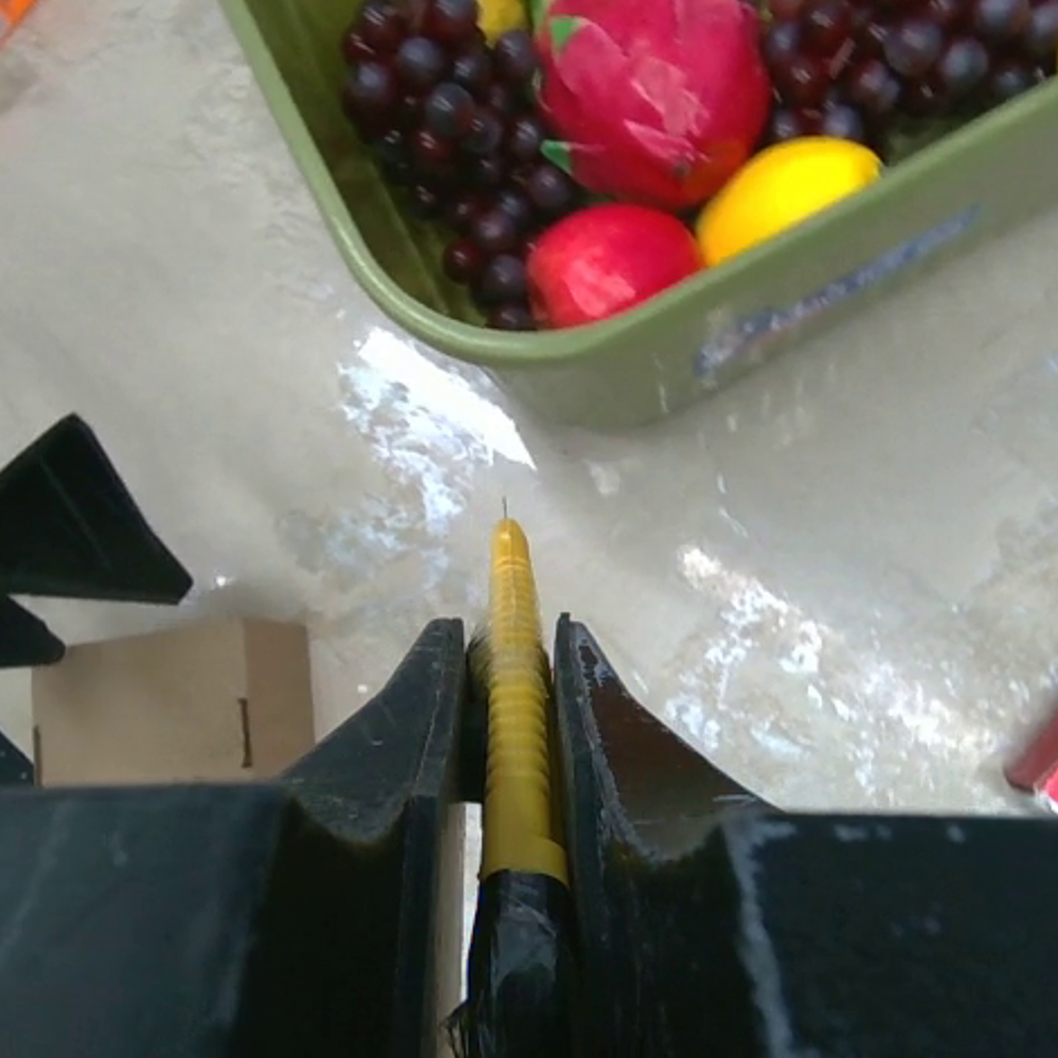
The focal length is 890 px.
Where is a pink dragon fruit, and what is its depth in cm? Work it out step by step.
Position in the image: (649, 77)
Edge pixels: (541, 94), (768, 94)
Apparent span = 768 - 541 = 227 px
Physical span ≈ 9.4 cm
Distance from the camera = focal length * physical span / apparent span = 890 * 9.4 / 227 = 36.9 cm
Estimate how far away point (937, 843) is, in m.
0.033
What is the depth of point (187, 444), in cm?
48.4
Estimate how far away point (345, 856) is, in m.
0.042
